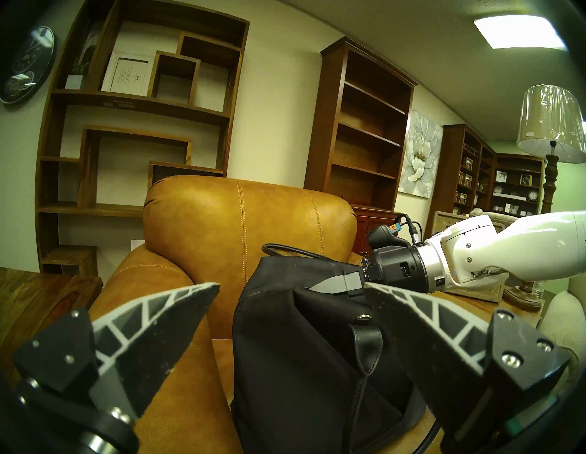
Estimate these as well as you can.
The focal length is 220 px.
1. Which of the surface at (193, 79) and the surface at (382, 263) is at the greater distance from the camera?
the surface at (193, 79)
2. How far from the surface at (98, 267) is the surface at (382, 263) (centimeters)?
about 185.7 cm
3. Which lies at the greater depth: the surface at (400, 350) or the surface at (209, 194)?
the surface at (209, 194)
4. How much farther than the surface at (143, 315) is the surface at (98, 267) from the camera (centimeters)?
about 131.7 cm
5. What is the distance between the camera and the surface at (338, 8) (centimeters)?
about 153.3 cm
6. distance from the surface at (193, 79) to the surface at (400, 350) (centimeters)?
about 156.4 cm
